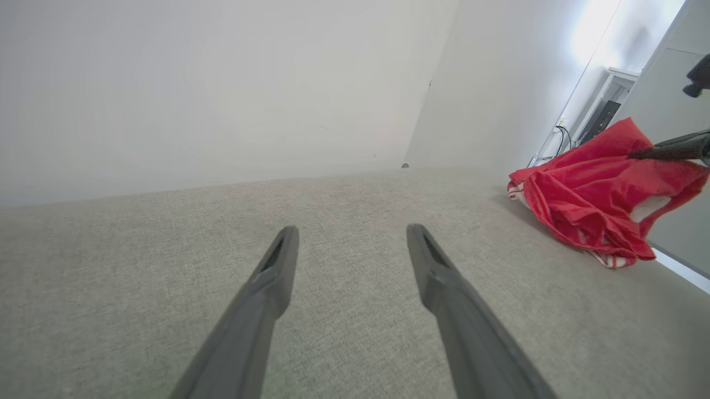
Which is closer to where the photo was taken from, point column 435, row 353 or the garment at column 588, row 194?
point column 435, row 353
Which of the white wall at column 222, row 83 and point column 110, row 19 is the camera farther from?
the white wall at column 222, row 83
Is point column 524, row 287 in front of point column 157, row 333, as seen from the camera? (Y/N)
N
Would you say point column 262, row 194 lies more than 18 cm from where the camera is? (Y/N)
Y
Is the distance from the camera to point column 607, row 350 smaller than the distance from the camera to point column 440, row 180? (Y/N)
Y
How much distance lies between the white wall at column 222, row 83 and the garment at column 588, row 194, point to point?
50.6 cm
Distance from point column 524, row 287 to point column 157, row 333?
26.0 cm
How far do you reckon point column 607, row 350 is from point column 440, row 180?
25.7 cm
